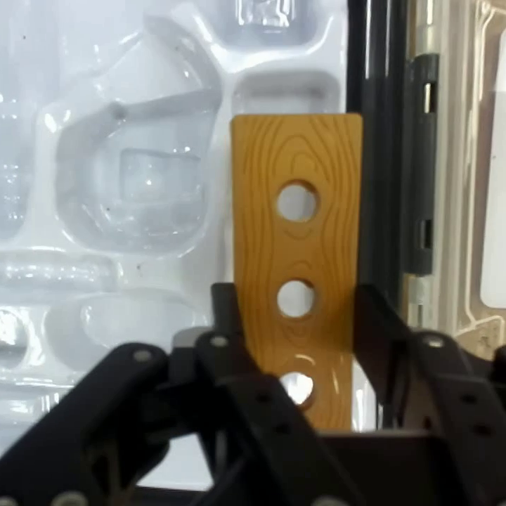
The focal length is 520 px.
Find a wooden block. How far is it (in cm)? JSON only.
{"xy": [292, 150], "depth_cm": 15.6}
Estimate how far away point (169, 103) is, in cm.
19.7
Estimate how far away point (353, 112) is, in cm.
18.8
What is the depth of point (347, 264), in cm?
16.2
